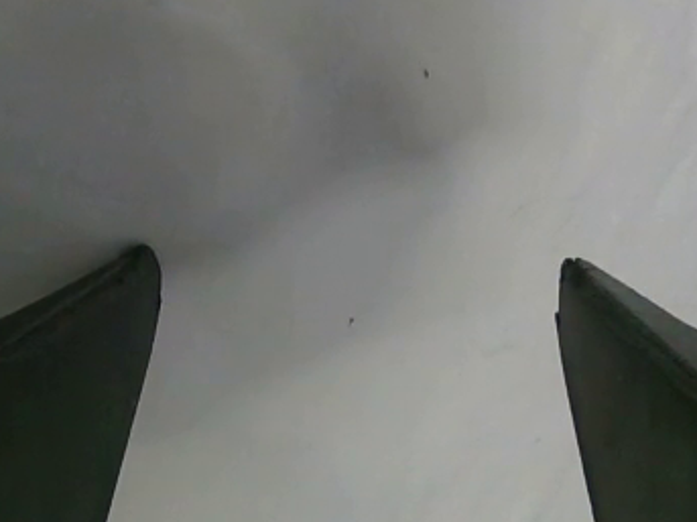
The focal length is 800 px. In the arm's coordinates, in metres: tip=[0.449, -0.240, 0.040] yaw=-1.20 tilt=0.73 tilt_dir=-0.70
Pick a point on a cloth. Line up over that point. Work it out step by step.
Cloth: pixel (376, 1)
Spot straight below the gripper: (282, 211)
Gap right in the image ~ 0.023 m
Gap up in the image ~ 0.040 m
Image right, in the arm's axes = (cos(yaw), sin(yaw)) = (cos(-1.20), sin(-1.20)) = (0.362, -0.932)
Image up, in the arm's axes = (-sin(yaw), cos(yaw)) = (0.932, 0.362)
Move = gap right * image right + gap up * image up = 0.023 * (0.362, -0.932) + 0.040 * (0.932, 0.362) = (0.046, -0.007) m
New position = tip + move = (0.449, -0.240) + (0.046, -0.007) = (0.495, -0.247) m
Distance to move = sqrt(0.046**2 + (-0.007)**2) = 0.047 m
Lined up already (within 0.02 m)? 0.047 >= 0.02, so no
